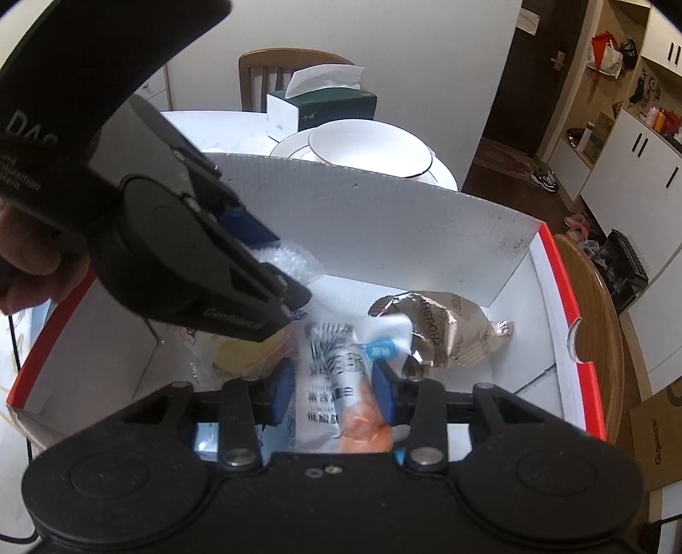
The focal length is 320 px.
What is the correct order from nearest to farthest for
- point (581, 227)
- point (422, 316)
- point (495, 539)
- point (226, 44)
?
point (495, 539) < point (422, 316) < point (226, 44) < point (581, 227)

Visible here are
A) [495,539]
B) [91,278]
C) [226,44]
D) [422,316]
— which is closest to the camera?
[495,539]

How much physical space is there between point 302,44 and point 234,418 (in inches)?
47.67

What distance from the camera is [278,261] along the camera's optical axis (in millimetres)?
198

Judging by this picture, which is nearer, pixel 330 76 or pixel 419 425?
pixel 419 425

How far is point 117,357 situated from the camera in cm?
16.8

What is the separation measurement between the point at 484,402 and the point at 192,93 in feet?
4.746

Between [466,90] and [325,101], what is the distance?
2.795ft

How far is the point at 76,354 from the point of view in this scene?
0.127 metres

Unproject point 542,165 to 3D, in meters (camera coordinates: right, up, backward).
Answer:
(1.853, 1.120, -2.231)

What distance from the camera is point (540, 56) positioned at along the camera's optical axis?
165.5 cm

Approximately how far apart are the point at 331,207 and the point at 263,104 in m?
1.104

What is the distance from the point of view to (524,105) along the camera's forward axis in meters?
2.050

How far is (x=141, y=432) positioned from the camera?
56 mm

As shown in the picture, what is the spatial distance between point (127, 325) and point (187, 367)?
0.186 feet

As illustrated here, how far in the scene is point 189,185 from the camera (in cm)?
11.8

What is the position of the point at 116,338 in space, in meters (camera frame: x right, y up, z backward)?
(-0.140, -0.030, -0.166)

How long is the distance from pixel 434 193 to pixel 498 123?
2.849 metres

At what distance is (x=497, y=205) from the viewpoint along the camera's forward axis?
197 millimetres

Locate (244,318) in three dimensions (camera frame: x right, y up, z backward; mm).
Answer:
(-32, -10, -109)

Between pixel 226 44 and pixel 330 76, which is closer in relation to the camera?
pixel 330 76

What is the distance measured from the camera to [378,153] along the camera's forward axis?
300 mm

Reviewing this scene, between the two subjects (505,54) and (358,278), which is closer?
(358,278)
